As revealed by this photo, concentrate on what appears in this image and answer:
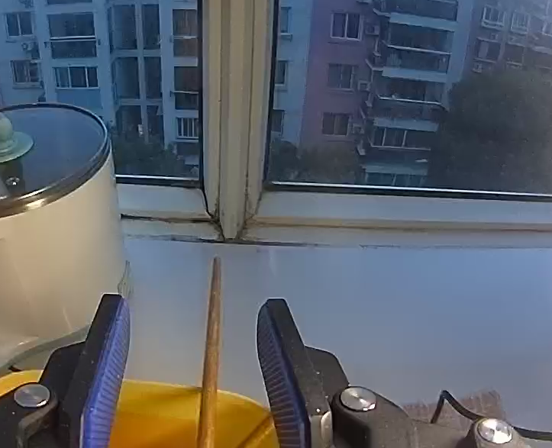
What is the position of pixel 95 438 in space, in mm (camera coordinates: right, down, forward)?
(-31, 40, 74)

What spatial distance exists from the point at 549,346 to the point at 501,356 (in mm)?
63

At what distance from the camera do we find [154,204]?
1.623 ft

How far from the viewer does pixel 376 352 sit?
0.39 metres

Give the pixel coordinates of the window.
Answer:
(228,66)

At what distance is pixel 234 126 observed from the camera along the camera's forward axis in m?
0.43

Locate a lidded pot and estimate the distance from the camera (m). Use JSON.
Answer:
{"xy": [30, 233], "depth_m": 0.273}

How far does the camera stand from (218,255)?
467 mm

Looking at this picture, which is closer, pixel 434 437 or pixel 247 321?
pixel 434 437

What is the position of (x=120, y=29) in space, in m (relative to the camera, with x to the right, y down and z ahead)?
(-0.147, -0.189, 0.409)

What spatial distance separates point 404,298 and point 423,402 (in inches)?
4.73

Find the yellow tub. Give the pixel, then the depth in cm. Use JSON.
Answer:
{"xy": [252, 420], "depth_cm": 18.0}

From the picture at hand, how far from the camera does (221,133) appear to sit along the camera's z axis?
1.439ft

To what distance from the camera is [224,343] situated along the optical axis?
38.0 centimetres

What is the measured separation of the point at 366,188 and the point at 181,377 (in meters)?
0.30

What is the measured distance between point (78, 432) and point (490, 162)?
55.1 centimetres

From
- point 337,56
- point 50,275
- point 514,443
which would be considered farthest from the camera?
point 337,56

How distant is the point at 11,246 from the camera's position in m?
0.27

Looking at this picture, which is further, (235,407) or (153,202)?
(153,202)

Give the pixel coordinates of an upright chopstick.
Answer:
(205, 426)

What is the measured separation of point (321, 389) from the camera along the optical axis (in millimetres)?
88
